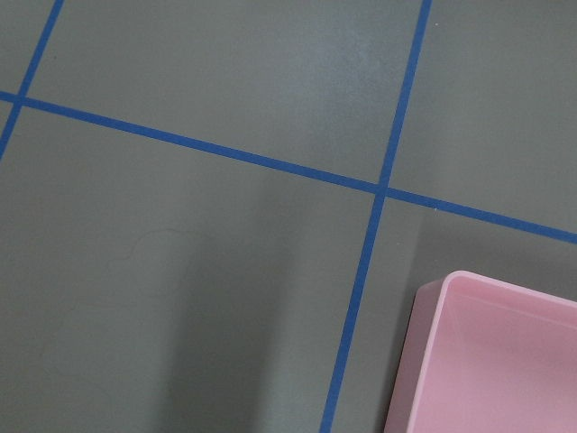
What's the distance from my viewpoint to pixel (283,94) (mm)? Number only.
447

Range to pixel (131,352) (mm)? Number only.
409

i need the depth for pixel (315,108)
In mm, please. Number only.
443

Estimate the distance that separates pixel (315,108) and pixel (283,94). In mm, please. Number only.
38

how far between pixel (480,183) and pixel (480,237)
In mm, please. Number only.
55

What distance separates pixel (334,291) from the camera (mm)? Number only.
412

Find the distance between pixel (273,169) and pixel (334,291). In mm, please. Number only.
140

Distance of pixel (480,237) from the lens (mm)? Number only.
416

